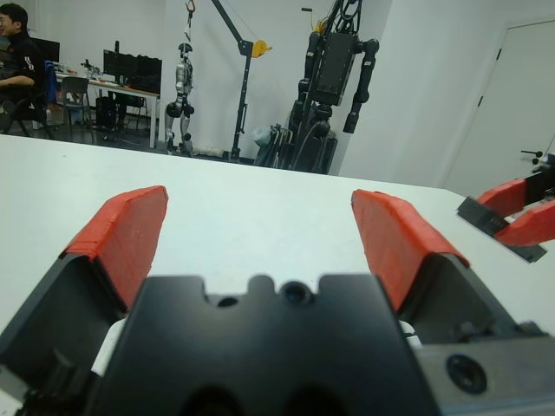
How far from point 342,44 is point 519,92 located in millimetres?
1825

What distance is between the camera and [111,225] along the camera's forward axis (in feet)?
0.281

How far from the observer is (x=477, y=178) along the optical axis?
2.438 meters

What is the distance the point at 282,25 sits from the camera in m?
2.569

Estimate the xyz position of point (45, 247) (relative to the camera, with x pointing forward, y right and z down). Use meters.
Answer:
(0.239, -0.200, 0.026)

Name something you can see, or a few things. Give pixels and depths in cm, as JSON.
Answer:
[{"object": "seated person", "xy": [16, 43], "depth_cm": 185.7}]

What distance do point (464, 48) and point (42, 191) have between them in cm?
326.0

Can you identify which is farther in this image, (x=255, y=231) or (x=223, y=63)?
(x=223, y=63)

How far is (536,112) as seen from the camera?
6.559 ft

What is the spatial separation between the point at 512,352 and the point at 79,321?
3.96 inches

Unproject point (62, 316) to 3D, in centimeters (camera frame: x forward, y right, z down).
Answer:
(6.5, -5.0, 2.5)

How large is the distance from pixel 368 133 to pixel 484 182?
1130mm

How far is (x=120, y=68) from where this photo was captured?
10.038ft

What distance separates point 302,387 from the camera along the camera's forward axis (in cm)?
4.1

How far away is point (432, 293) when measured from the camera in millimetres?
78

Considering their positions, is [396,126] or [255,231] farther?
[396,126]

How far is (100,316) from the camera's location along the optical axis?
0.262 ft

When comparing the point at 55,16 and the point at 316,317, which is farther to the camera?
the point at 55,16
